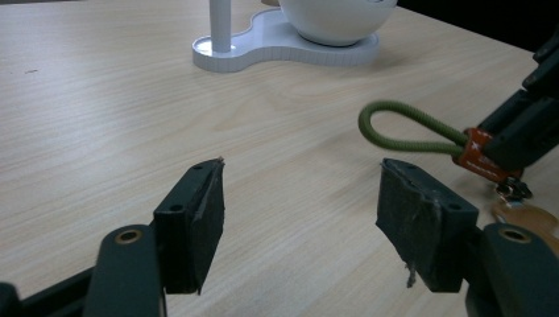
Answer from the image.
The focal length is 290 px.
Input: Depth of the point at (223, 110) from the viewer?
Output: 23.0 cm, roughly.
Input: How far off is the point at (414, 258) from whoever took this picture?
Output: Looks like 7.8 cm.
Input: How far are the point at (529, 144) and the point at (235, 214) from each other?
Output: approx 16.6 cm
Input: How far into the scene is the point at (199, 234), counting from the camera?
Output: I'd say 7.5 cm.
